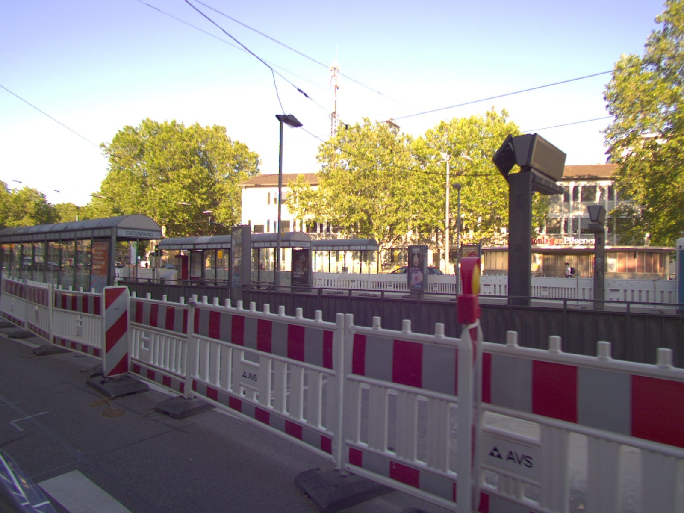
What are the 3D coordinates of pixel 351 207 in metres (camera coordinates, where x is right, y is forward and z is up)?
(0.89, 42.52, 4.74)

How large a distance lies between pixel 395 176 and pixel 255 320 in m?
34.8

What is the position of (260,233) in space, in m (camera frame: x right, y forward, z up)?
(-12.29, 64.64, 3.39)

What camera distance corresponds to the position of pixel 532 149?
20.2 feet

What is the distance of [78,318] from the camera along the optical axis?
6465 millimetres

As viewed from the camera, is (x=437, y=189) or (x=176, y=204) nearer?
(x=437, y=189)

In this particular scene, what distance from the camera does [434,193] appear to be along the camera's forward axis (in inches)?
1607

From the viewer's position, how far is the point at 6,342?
797 cm

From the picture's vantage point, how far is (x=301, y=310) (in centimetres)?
844

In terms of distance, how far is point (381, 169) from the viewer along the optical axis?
135 feet

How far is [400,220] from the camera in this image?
41101 mm

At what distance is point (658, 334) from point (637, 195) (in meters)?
29.6

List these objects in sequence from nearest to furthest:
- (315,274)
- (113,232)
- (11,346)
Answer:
1. (11,346)
2. (113,232)
3. (315,274)

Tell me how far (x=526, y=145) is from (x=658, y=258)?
100ft

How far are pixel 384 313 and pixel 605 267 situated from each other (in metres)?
10.5

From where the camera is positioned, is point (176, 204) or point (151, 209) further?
point (176, 204)

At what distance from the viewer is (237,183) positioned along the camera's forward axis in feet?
218

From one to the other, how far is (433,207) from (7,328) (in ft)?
125

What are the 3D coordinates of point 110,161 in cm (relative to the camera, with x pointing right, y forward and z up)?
(-3070, 5658, 1226)

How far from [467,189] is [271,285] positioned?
111 ft

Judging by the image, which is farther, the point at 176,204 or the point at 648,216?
the point at 176,204

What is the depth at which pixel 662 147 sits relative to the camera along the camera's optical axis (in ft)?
83.8

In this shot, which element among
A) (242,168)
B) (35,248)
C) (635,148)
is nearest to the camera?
(35,248)
